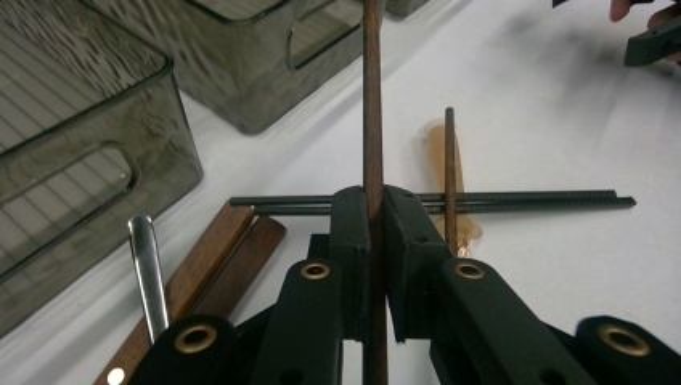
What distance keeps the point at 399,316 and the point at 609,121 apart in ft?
0.964

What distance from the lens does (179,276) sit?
0.513ft

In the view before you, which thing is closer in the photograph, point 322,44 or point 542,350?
point 542,350

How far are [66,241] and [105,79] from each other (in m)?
0.108

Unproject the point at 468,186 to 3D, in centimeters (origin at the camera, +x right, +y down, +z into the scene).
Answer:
(8.1, -0.4, 22.0)

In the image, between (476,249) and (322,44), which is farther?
(322,44)

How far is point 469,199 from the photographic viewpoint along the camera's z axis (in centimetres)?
19.3

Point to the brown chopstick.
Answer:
(371, 97)

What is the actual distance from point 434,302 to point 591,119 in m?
0.281

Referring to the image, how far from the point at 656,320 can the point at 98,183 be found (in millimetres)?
309

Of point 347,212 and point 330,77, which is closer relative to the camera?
point 347,212

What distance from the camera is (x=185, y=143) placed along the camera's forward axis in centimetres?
16.8

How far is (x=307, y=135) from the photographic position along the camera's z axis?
22.8cm

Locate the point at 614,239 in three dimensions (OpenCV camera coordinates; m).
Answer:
(0.167, 0.029, 0.211)

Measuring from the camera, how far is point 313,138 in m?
0.227

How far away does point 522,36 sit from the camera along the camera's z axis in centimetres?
33.0

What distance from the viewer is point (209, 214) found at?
18.9 centimetres

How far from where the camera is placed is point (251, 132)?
219 mm
